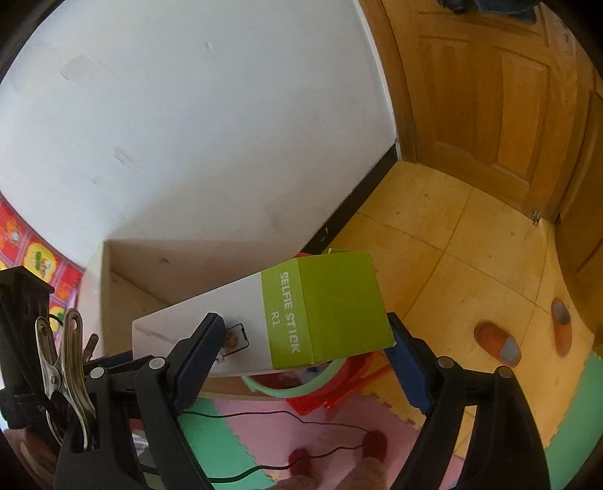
The straight-line distance between the surface at (313, 340) and the surface at (299, 355) is 9 mm.
Judging by eye, the surface at (221, 72) is 470 mm from the camera.
The distance from the camera to the surface at (333, 97) is 758 mm.
From the lens, the surface at (299, 355) is about 91 mm away.
The surface at (328, 318) is at a depth of 94 mm.
The camera sees the surface at (311, 399) at a depth of 550 mm.
